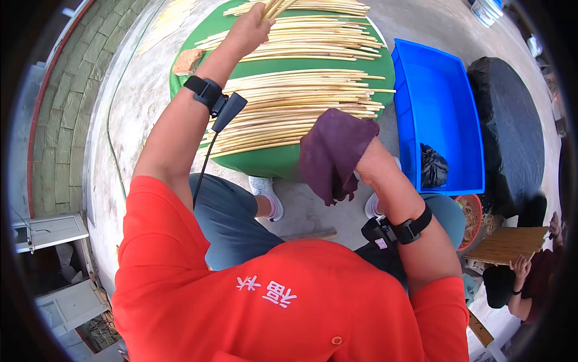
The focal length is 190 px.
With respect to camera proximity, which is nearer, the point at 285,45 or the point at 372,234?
the point at 372,234

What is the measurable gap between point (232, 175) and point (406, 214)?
713 millimetres

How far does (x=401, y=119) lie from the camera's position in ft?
2.074

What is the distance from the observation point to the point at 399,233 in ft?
0.746

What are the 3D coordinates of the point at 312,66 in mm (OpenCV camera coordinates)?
(72, -364, 517)

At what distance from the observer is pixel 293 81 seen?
0.507 m

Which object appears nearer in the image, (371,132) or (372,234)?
(371,132)

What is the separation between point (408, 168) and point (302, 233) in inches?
19.81

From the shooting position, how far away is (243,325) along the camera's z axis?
13.7 cm

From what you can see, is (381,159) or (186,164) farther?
(186,164)

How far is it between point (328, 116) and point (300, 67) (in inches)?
16.24

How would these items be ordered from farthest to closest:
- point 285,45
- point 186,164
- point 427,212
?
point 285,45, point 186,164, point 427,212

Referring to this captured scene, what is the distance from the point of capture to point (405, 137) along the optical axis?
0.620 meters

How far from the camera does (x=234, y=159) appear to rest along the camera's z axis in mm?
555

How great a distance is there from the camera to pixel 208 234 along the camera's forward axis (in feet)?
1.104

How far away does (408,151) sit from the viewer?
606mm

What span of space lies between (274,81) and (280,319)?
0.576 m

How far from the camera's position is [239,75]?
542 mm

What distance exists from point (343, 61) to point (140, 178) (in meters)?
0.622

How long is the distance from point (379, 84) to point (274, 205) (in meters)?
0.560

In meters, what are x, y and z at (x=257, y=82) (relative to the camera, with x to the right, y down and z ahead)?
(-0.102, -0.304, 0.523)

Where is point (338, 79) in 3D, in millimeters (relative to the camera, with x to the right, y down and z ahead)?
(147, -306, 496)

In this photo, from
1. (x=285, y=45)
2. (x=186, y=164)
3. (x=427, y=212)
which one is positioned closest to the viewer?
(x=427, y=212)
